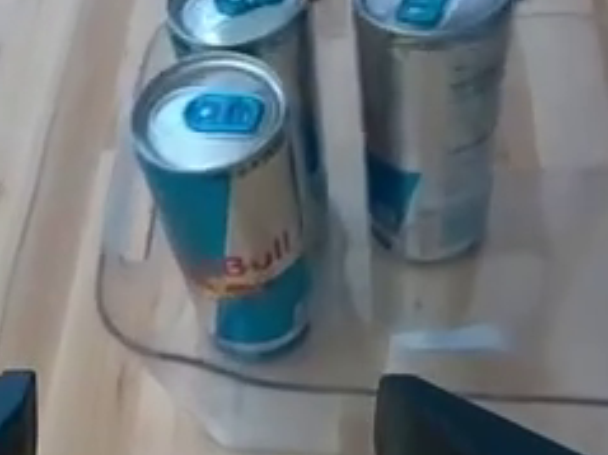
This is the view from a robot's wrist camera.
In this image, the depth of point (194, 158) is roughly 0.26 metres.
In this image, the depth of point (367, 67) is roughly 0.31 metres.
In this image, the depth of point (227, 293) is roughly 0.31 metres.
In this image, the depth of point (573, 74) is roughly 0.45 metres.
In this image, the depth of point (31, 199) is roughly 0.44 metres.
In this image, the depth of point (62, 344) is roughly 0.38 metres.
